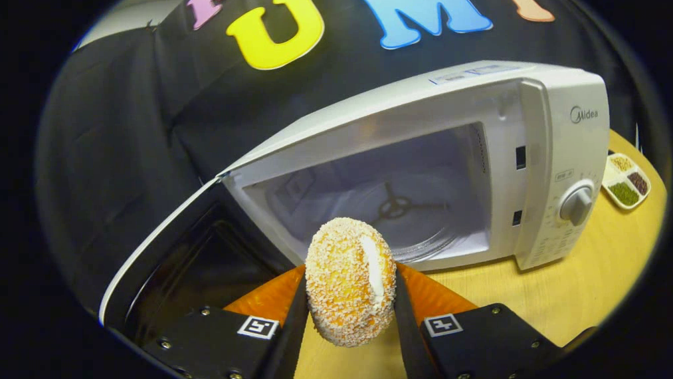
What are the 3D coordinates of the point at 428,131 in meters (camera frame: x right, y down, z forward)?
(0.062, -0.044, 0.130)

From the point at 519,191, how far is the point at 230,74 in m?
0.79

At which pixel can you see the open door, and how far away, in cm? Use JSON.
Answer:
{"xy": [189, 253], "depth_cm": 15.4}

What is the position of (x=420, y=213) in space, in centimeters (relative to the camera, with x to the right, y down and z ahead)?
(11.8, 3.9, 28.3)

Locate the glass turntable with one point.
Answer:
(398,217)

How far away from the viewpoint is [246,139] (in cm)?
67.3

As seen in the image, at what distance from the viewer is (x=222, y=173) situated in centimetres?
22.6

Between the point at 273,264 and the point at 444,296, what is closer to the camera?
the point at 444,296

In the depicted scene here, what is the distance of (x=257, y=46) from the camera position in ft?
1.55

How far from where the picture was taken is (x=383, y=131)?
0.459ft

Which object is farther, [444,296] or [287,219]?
[287,219]

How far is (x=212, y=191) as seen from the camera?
201 millimetres

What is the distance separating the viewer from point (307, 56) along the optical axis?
0.47 metres

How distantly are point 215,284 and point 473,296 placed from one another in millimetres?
284

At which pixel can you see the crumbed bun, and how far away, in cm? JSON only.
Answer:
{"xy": [351, 290], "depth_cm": 10.1}

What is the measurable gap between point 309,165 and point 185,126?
82.6 centimetres

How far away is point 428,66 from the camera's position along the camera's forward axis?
1.332 ft

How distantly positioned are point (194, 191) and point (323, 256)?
2.875ft

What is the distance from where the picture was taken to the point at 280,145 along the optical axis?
180mm

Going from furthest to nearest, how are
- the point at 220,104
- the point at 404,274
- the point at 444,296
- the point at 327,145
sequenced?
the point at 220,104 → the point at 327,145 → the point at 404,274 → the point at 444,296
